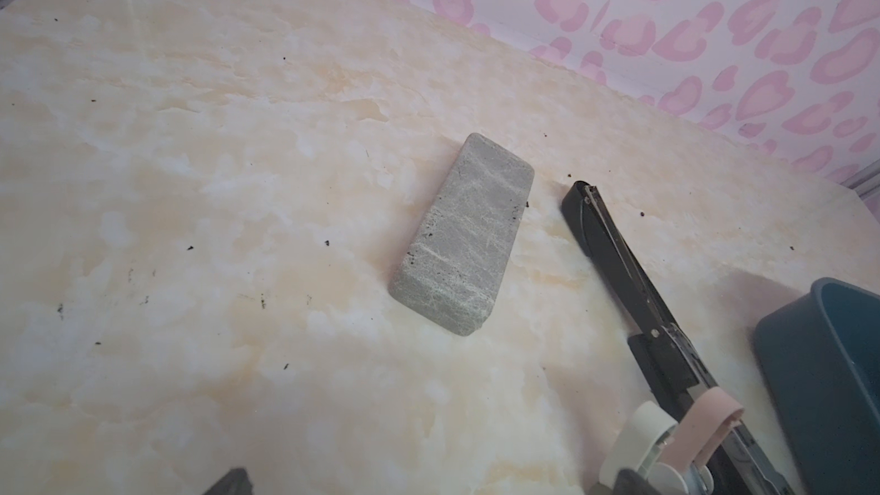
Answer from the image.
Operator: For this image, determine the depth of the grey speckled block. (in mm) Just the number.
Robot: 238
Operator: Width of the grey speckled block greater than 100 millimeters?
Robot: No
